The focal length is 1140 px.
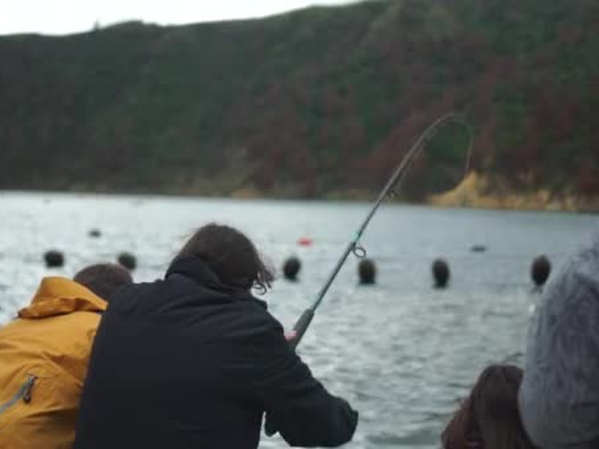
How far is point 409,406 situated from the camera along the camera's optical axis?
16.6 metres

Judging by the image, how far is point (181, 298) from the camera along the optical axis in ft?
13.7

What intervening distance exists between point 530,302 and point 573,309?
34.5m

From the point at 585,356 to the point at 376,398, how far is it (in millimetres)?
15118

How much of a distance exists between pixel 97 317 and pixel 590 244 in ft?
8.27

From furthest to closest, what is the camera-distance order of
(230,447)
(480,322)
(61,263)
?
(61,263)
(480,322)
(230,447)

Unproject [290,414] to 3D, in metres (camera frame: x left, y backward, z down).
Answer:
(0.03, -4.19, 0.70)

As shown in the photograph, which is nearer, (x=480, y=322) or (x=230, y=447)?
(x=230, y=447)

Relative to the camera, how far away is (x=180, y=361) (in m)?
4.13

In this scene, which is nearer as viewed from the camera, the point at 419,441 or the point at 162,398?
the point at 162,398

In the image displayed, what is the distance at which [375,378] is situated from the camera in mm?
19646

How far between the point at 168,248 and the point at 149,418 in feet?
223

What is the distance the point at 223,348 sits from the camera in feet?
13.4

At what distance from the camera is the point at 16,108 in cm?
4585

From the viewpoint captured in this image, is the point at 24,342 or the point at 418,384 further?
the point at 418,384

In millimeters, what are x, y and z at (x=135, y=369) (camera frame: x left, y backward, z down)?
(604, -4215, 536)

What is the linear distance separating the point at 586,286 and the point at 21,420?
246 cm

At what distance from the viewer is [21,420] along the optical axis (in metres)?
4.25

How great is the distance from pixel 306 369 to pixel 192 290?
527 mm

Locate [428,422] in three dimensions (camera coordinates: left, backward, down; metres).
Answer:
(-1.76, -15.44, 2.69)

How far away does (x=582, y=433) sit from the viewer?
2.67 metres

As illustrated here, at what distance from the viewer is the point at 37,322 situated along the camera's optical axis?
14.9 ft

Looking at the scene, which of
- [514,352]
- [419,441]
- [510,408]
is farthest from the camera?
[514,352]
